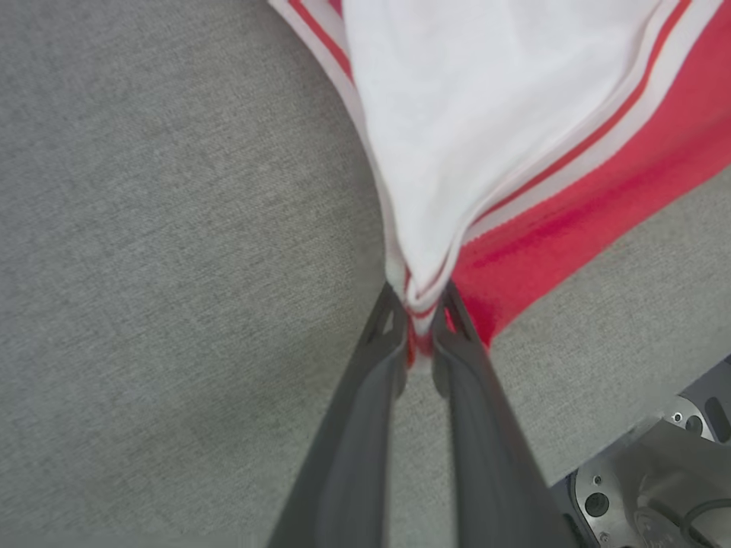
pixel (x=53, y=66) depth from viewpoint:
13.0 centimeters
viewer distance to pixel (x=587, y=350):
15.9 centimeters
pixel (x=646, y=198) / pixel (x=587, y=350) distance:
7.3 centimeters
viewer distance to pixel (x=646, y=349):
16.5 centimeters
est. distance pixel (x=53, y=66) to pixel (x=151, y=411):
12.4 centimeters
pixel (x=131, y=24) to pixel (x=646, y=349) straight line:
25.1 centimeters
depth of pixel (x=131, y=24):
13.0 centimeters
